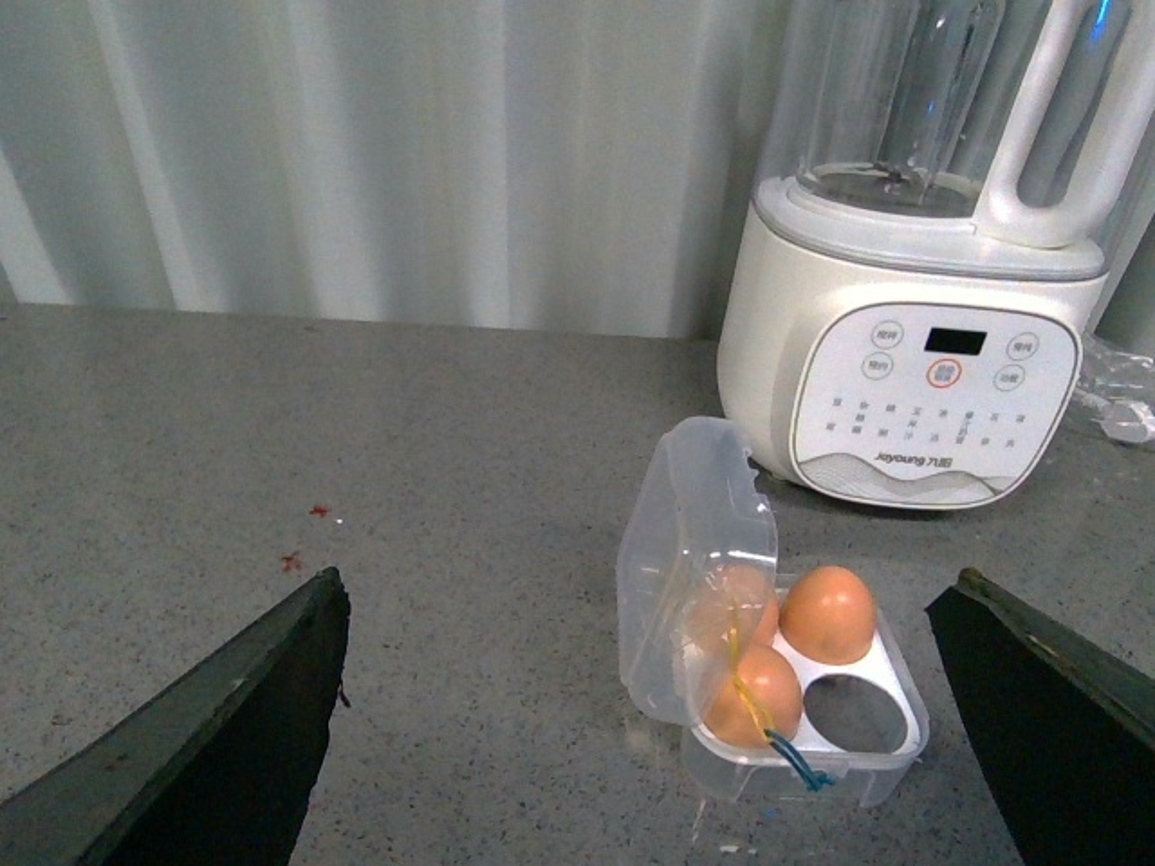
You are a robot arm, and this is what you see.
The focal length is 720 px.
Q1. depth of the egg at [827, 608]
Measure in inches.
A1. I'd estimate 12.6 in.

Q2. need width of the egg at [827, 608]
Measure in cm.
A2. The egg at [827, 608]: about 4.1 cm.

